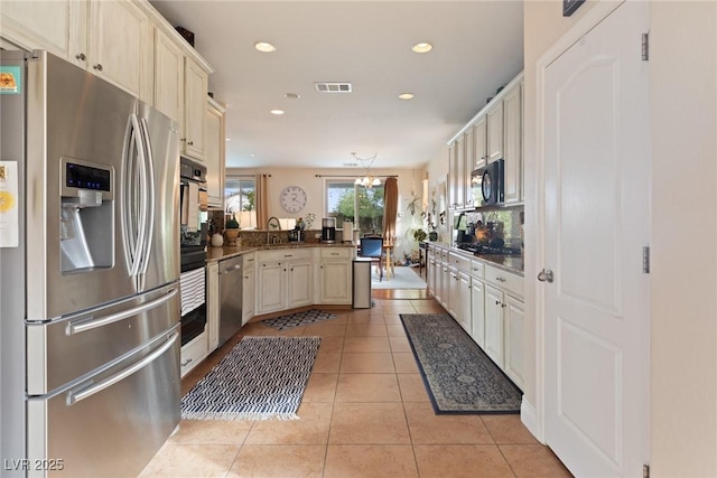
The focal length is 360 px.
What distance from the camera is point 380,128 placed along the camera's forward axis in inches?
222

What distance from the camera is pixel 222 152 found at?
3.90 metres

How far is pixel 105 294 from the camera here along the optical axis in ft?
4.57

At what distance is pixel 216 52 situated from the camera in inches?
124

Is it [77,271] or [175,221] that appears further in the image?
[175,221]

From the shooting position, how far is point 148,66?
223cm

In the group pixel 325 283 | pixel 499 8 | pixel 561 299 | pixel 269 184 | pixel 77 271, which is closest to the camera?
pixel 77 271

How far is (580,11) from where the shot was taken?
5.17 feet

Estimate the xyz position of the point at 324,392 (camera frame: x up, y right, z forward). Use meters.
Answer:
(-1.05, -0.23, 2.47)

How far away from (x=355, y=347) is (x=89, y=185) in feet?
8.57

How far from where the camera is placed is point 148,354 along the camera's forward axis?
1.67m

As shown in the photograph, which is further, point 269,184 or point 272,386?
point 269,184

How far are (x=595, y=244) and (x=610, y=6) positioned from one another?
92 cm

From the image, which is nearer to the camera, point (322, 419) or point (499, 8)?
point (322, 419)

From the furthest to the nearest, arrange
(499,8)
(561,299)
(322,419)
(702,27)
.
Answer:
(499,8), (322,419), (561,299), (702,27)

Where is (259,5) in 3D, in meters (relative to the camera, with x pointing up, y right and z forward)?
(1.60, -0.68, 2.46)

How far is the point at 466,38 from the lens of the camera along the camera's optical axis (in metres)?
2.91

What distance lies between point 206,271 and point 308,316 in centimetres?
190

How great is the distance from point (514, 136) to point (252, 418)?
2969 mm

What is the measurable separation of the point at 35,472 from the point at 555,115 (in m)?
2.50

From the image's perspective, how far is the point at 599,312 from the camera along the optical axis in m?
1.46

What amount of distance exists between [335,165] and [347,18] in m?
6.46

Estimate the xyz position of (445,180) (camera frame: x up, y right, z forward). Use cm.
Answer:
(110, 163, 677)
